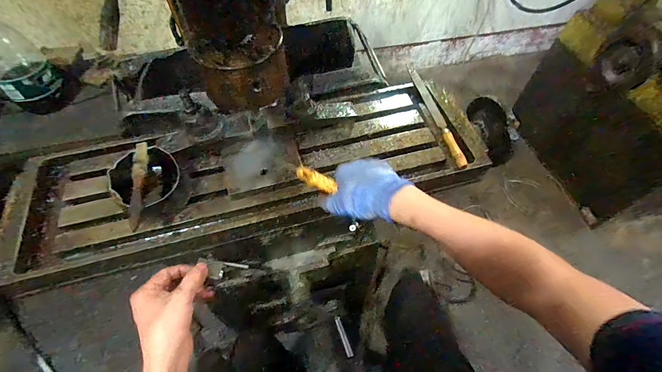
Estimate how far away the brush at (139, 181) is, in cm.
49.3
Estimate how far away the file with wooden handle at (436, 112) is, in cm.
63.2
